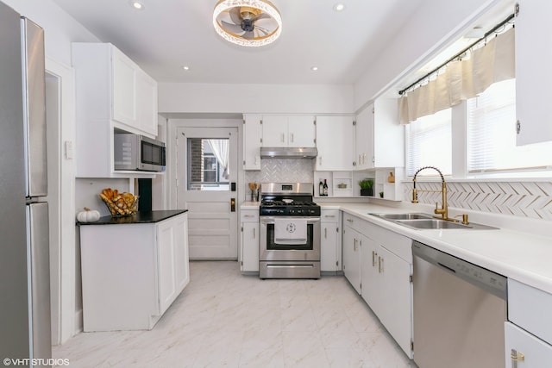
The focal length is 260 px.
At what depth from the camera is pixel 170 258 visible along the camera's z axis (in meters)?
2.41

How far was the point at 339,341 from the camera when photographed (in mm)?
2008

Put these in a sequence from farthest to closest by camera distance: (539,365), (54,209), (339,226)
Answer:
(339,226) → (54,209) → (539,365)

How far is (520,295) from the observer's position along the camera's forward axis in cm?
95

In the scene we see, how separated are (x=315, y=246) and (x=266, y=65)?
7.35 ft

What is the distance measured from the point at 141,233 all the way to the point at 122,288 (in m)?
0.47

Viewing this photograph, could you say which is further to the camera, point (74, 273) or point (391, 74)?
point (391, 74)

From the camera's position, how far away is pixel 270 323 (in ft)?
7.43

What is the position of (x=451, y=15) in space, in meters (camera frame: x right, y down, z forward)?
(1.11, -1.07, 1.67)

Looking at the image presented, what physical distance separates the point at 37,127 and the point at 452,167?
8.61 feet

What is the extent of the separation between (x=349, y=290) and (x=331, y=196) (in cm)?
136

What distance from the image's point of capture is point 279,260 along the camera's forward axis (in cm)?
325

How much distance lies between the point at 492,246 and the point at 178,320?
2.34 m

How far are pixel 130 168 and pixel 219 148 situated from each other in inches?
72.9

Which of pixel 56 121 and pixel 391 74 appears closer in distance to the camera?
pixel 56 121

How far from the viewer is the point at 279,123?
144 inches

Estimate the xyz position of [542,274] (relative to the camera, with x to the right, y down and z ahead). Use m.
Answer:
(0.90, 0.30, 0.89)

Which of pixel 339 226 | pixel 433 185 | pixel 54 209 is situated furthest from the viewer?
pixel 339 226

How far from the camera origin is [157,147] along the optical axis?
271 centimetres

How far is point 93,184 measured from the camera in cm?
240

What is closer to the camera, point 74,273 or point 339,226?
point 74,273

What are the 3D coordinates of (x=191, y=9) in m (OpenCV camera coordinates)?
(-0.65, -1.35, 2.04)

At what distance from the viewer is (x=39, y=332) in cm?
82
